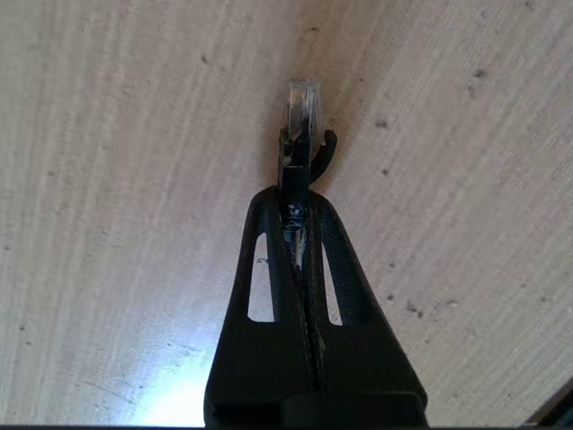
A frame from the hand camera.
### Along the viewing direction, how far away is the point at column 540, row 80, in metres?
roughly 0.107 m

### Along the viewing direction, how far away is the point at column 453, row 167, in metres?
roughly 0.116 m

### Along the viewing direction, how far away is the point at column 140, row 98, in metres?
roughly 0.101 m

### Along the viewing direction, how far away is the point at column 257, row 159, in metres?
roughly 0.112 m

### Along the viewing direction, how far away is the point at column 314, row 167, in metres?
roughly 0.113 m

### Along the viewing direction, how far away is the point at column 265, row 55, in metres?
roughly 0.099 m

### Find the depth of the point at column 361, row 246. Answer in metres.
roughly 0.127 m

